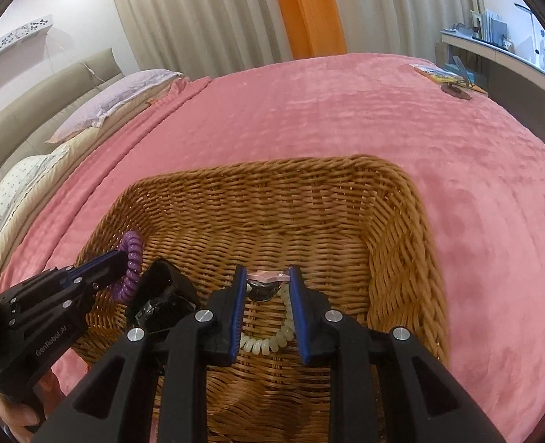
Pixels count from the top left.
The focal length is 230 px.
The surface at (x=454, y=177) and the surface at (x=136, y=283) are 33 cm apart.
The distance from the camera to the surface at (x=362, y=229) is 17 cm.
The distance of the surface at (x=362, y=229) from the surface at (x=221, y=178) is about 13 cm.
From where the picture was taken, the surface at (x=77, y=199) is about 41 cm away.
